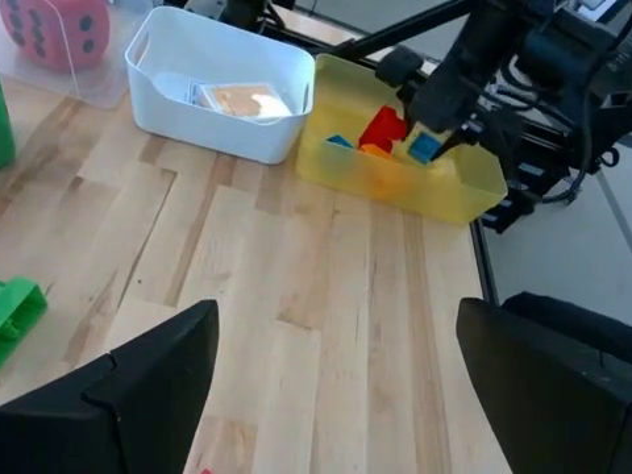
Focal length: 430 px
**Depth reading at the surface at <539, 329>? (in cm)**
About 8.7 cm

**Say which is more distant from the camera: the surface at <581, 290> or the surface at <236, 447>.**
The surface at <581, 290>

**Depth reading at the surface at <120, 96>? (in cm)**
About 48.8 cm

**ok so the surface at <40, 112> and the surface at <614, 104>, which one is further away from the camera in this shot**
The surface at <614, 104>

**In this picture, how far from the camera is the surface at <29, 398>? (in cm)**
About 5.9 cm

